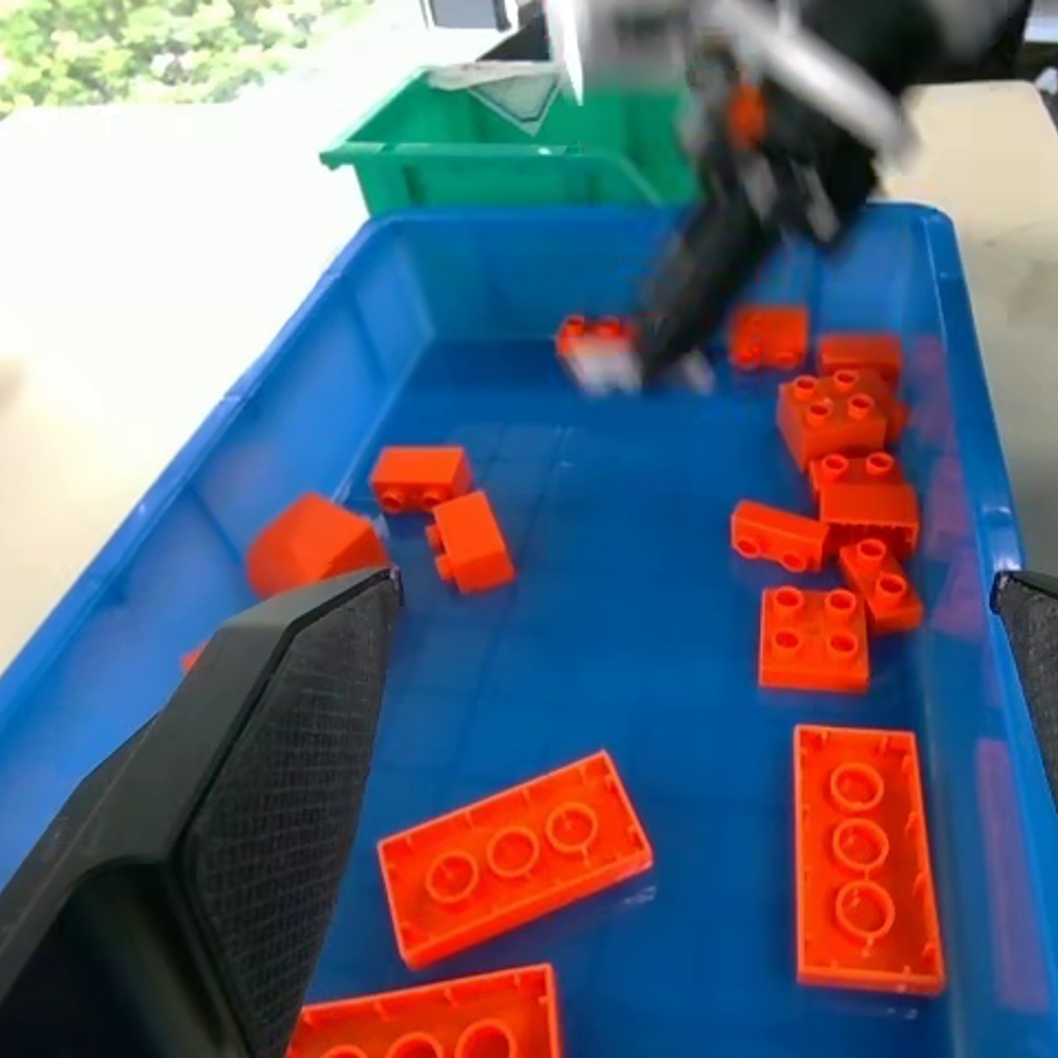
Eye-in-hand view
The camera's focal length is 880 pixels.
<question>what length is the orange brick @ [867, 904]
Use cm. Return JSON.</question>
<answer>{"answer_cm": 6.0}</answer>
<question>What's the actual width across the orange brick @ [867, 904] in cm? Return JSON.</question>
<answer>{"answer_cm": 3.0}</answer>
